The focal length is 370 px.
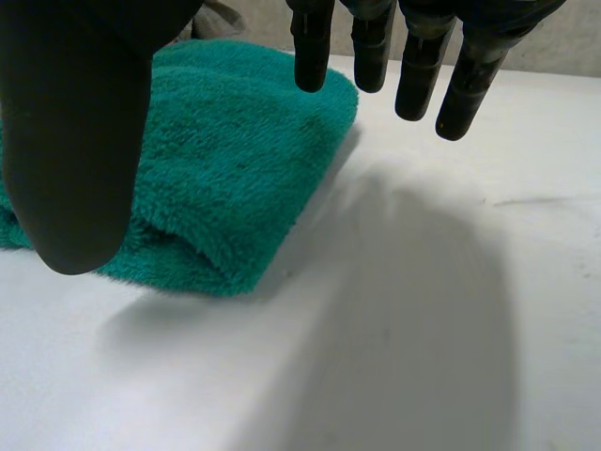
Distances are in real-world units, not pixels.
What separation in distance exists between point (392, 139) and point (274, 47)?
23.85 inches

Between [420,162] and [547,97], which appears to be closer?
[420,162]

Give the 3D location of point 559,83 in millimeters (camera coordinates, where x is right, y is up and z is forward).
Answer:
(345, 183, 482)

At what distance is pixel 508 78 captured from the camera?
1.649 feet

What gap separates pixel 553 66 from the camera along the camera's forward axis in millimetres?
559

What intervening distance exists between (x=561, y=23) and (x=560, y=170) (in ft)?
1.49

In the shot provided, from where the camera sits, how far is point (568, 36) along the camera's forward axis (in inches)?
21.07

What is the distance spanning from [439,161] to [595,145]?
13.0cm

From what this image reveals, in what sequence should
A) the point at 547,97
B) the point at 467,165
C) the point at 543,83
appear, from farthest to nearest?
the point at 543,83, the point at 547,97, the point at 467,165

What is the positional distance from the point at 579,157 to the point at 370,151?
0.14 metres

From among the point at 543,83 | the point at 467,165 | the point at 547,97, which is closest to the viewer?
the point at 467,165

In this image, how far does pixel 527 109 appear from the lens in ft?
1.15

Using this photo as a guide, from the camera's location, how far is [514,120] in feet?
1.03

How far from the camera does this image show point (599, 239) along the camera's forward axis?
6.96 inches

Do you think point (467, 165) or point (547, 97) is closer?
point (467, 165)

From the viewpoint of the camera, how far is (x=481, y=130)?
288mm

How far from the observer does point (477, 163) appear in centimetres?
23.6

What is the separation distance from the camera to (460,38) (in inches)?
23.75

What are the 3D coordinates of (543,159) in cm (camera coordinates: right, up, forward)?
(16.4, 4.2, 24.4)

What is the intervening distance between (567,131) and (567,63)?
35.7 cm

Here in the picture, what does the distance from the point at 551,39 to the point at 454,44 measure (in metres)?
0.14

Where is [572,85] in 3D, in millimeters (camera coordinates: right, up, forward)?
(353, 175, 470)
